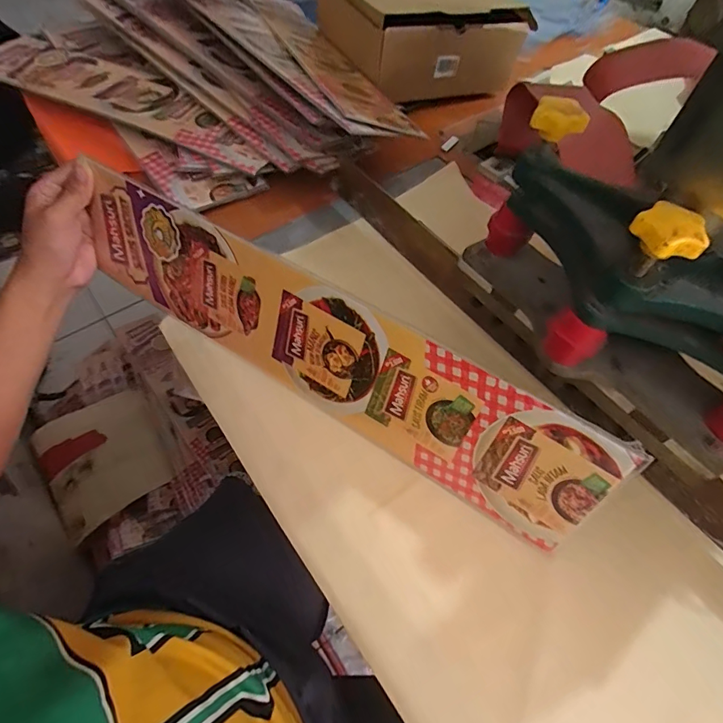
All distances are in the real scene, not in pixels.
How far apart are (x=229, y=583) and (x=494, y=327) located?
17.51 inches

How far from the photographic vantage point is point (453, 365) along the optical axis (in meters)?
0.334

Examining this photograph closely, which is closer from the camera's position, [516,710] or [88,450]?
[516,710]

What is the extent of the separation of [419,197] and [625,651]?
0.539m

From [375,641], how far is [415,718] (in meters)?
0.054

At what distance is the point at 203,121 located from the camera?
0.633 m

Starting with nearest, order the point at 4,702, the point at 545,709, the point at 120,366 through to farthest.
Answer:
the point at 4,702
the point at 545,709
the point at 120,366

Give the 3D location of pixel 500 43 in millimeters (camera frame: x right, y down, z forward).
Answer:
(222, -506, 701)

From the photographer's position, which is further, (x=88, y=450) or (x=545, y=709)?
(x=88, y=450)

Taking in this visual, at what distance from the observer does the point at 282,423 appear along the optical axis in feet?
1.438

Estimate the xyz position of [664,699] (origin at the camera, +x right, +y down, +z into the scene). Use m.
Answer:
(0.223, 0.248, 0.323)

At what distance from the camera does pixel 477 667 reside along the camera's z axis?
1.081ft

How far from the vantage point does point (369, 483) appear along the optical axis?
40.3cm

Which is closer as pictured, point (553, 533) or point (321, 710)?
point (553, 533)

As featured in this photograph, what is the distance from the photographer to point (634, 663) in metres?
0.333

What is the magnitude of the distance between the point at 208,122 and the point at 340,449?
51.7cm

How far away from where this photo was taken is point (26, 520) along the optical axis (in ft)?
2.783

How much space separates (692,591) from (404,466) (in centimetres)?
25.4

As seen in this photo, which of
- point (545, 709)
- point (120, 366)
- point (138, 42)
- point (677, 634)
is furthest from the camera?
point (120, 366)

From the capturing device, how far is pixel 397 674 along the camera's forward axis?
0.331 m

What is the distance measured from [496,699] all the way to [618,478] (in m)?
0.183

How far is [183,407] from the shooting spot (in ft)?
3.825

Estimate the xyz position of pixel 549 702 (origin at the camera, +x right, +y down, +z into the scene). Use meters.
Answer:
(0.135, 0.245, 0.317)
